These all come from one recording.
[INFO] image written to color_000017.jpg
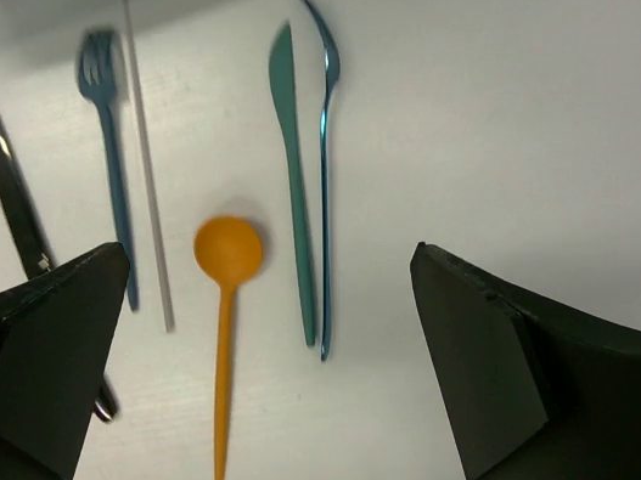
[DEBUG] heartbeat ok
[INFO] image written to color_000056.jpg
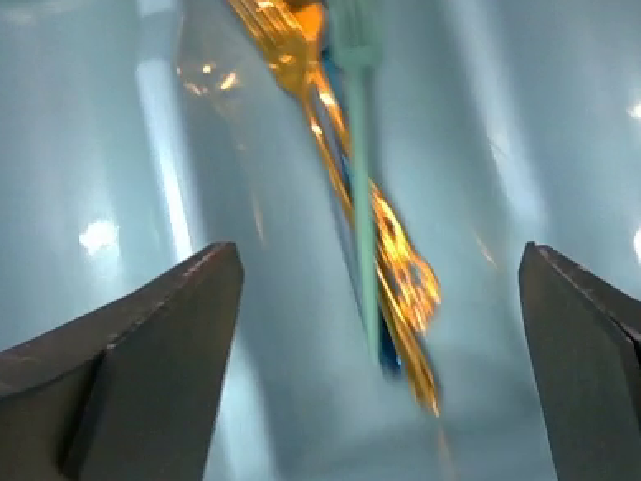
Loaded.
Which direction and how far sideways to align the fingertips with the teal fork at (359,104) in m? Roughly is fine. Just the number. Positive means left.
0.01
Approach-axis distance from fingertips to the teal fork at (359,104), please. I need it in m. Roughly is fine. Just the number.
0.14
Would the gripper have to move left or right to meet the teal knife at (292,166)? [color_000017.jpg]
right
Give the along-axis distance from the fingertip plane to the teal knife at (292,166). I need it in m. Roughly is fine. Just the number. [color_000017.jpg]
0.11
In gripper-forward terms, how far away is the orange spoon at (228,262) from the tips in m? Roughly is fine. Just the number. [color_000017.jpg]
0.07
